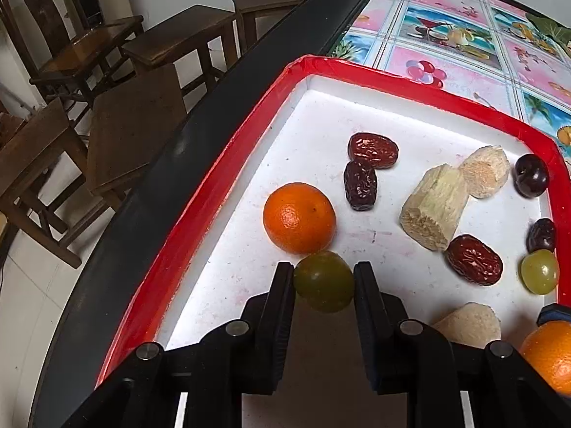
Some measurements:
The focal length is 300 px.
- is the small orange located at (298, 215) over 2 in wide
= No
